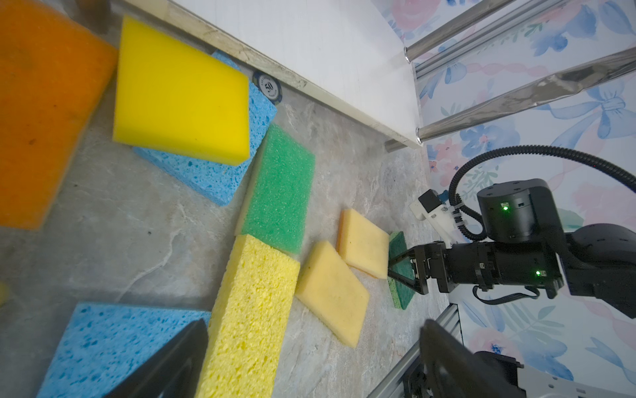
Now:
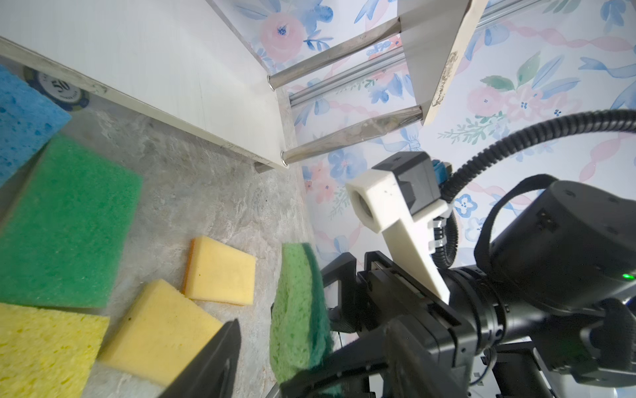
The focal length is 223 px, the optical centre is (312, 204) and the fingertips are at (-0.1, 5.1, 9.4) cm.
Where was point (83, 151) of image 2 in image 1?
[285, 135]
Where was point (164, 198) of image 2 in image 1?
[323, 174]
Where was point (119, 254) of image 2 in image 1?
[304, 216]
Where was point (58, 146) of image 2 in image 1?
[274, 132]
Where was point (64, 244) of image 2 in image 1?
[278, 204]
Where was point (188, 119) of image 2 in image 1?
[351, 102]
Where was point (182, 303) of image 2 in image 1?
[340, 264]
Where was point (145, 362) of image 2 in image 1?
[320, 302]
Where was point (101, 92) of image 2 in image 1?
[302, 86]
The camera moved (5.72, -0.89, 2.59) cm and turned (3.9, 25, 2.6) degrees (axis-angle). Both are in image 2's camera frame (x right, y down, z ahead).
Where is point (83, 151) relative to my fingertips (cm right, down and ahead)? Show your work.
In image 1: (285, 135)
Lens distortion: small
With the camera's turn undone = (285, 135) rotated by (-3.9, -25, -2.6) degrees = (171, 145)
Parallax in x = 171 - 83 = 88 px
Pixels from centre = 171 - 312 = -141 px
Depth = (focal length × move right - pixels from centre × move ahead) / parallax = (223 × 5.72 - (-141) × 2.59) / 88 = (1275.56 - (-365.19)) / 88 = 1640.75 / 88 = 18.6 cm
Right of the camera ≈ -19.1 cm
Down from the camera ≈ -4.2 cm
Offset = (right, down, depth) - fingertips = (-19.1, -4.2, 18.6) - (-0.1, 5.1, 9.4) = (-19.0, -9.3, 9.2) cm
Is that point where the fingertips would close? no
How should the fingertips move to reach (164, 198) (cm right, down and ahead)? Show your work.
In image 1: (323, 174)
Lens distortion: small
With the camera's turn undone = (323, 174) rotated by (-3.9, -25, -2.6) degrees = (220, 190)
Parallax in x = 220 - 164 = 56 px
Pixels from centre = 220 - 312 = -92 px
Depth = (focal length × move right - pixels from centre × move ahead) / parallax = (223 × 5.72 - (-92) × 2.59) / 56 = (1275.56 - (-238.28)) / 56 = 1513.84 / 56 = 27.0 cm
Right of the camera = (x - centre x) × depth / focal length = (164 - 312) × 27.0 / 223 = -17.9 cm
Down from the camera = (y - centre y) × depth / focal length = (198 - 204) × 27.0 / 223 = -0.7 cm
Offset = (right, down, depth) - fingertips = (-17.9, -0.7, 27.0) - (-0.1, 5.1, 9.4) = (-17.8, -5.8, 17.6) cm
Is that point where the fingertips would close? no
